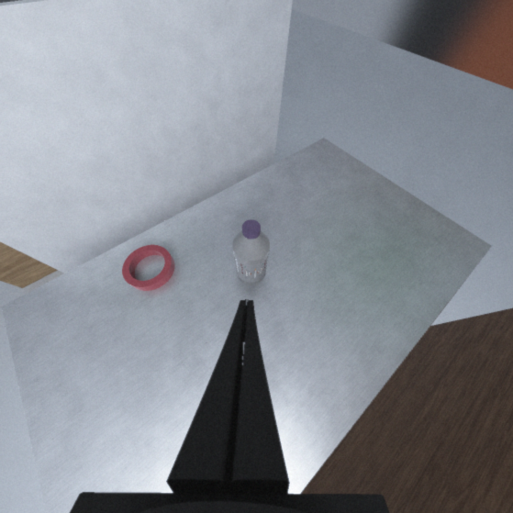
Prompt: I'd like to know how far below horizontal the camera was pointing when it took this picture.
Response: 61 degrees.

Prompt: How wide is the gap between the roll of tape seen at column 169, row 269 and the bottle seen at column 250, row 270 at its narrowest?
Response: 14.5cm.

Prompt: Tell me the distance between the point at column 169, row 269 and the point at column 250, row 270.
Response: 19.0cm.

